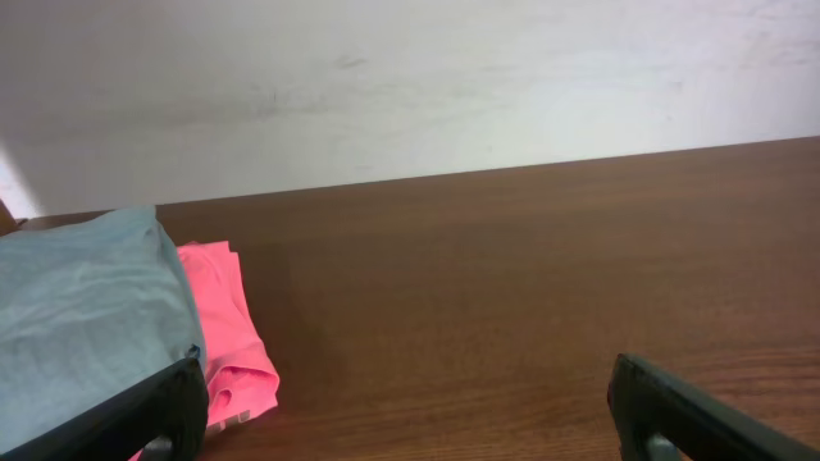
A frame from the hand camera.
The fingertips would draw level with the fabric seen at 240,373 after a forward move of 5 in.
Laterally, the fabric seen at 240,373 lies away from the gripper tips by 4 in to the left.
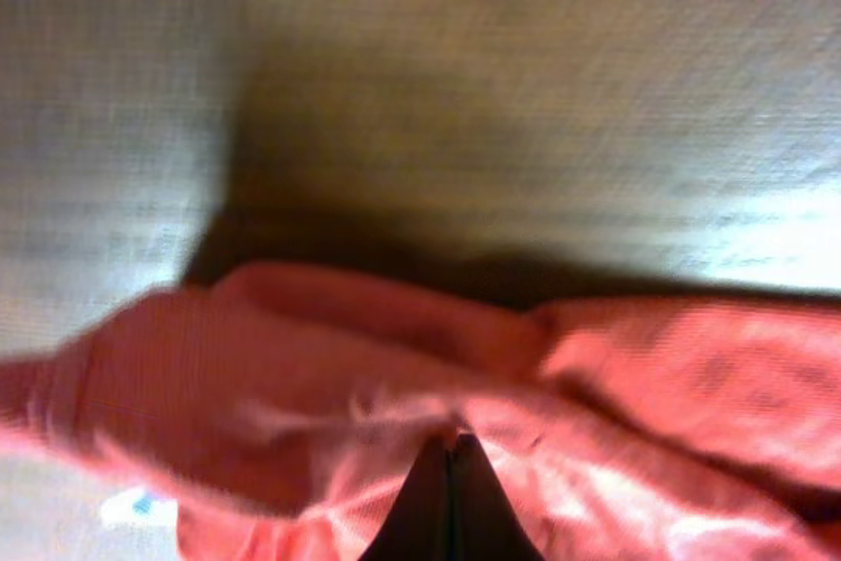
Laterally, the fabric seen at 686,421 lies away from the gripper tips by 2 in to the right.
